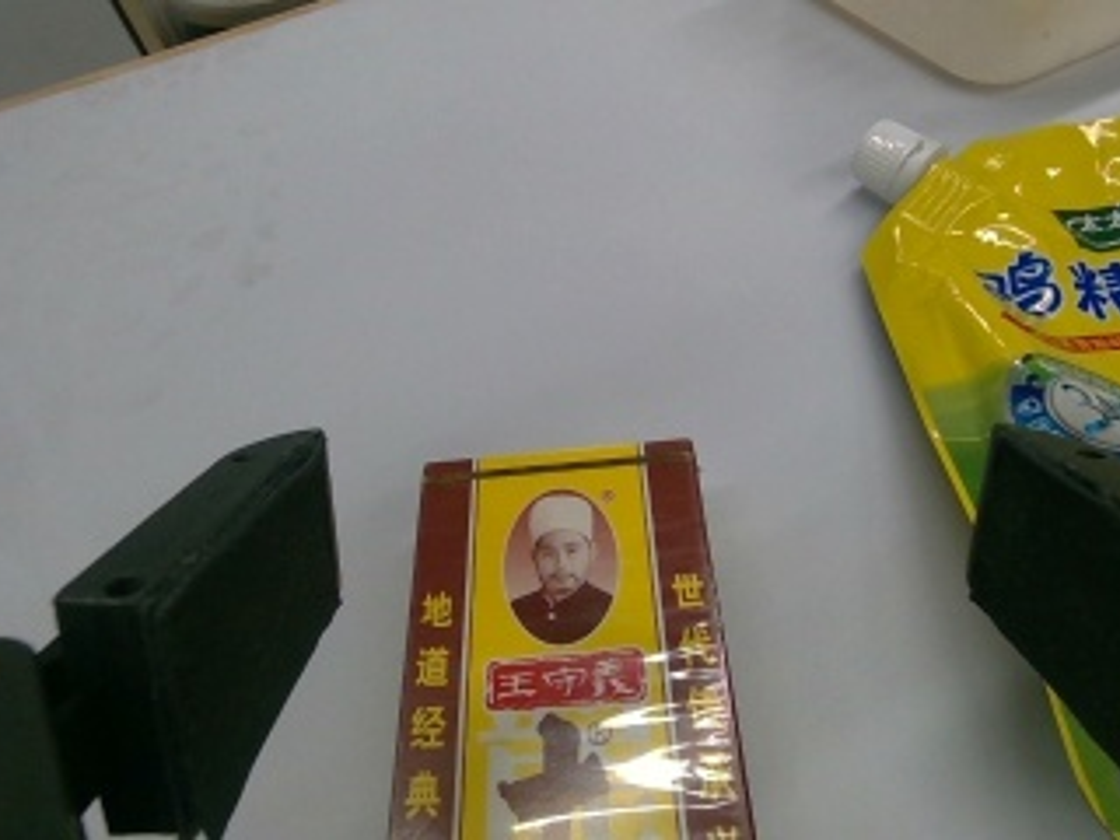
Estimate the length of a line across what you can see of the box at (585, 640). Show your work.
Real span ≈ 5.7 cm
Opposite edges: (407, 640), (722, 640)
Span in the image = 722 − 407 = 315 px
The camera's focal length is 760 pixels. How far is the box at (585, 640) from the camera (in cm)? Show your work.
Distance = focal length × real span / span in the image = 760 × 5.7 / 315 = 13.8 cm
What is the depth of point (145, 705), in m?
0.06
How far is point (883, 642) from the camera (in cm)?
15.3
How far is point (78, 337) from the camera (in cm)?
23.7
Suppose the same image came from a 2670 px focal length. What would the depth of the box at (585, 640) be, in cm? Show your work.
Distance = focal length × real span / span in the image = 2670 × 5.7 / 315 = 48.3 cm
